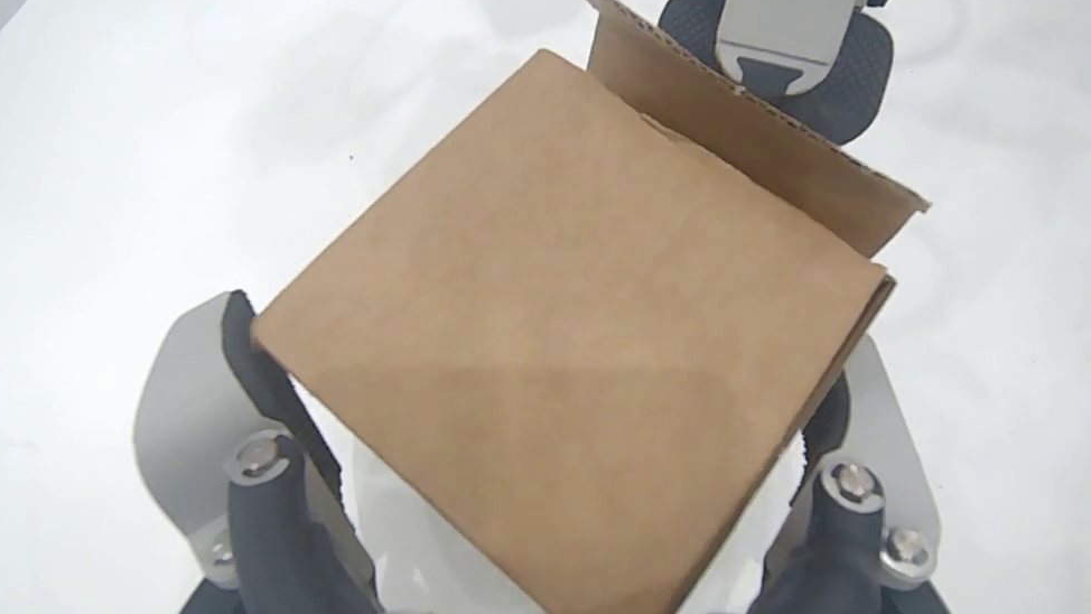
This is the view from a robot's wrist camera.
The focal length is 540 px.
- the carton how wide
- I'd say 8.5 centimeters.
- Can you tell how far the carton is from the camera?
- 9.3 centimeters or so.
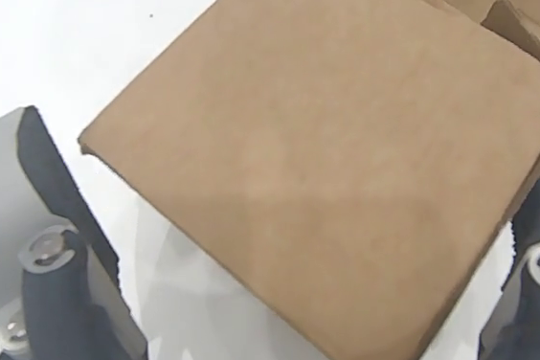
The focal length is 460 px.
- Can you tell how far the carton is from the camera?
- 9.3 centimeters or so.
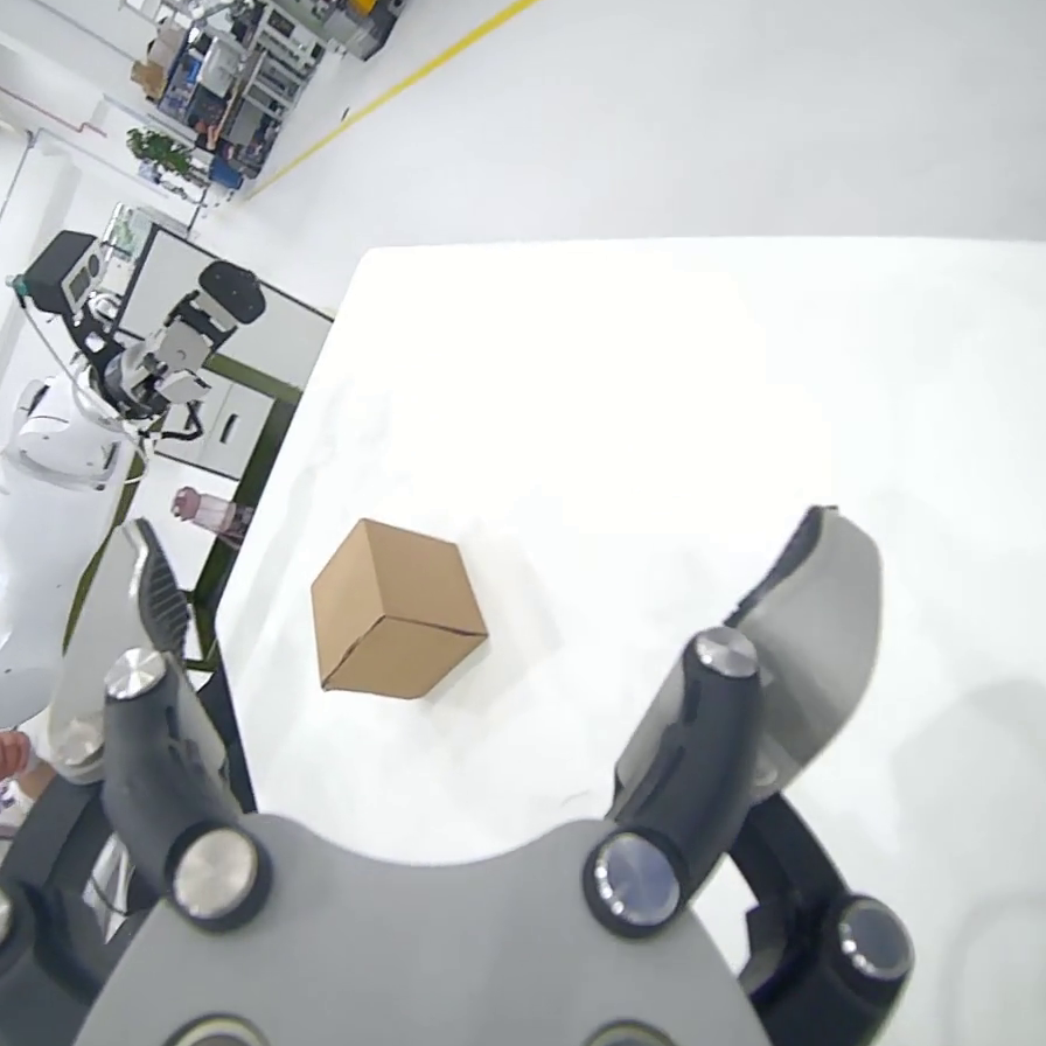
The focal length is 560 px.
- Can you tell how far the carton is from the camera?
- 33.1 centimeters or so.
